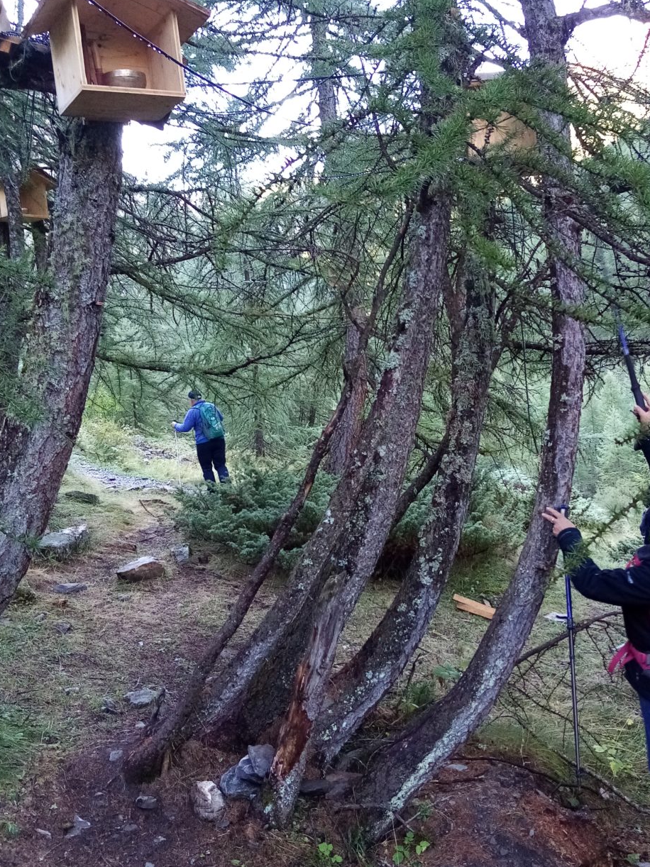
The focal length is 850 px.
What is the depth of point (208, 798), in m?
3.085
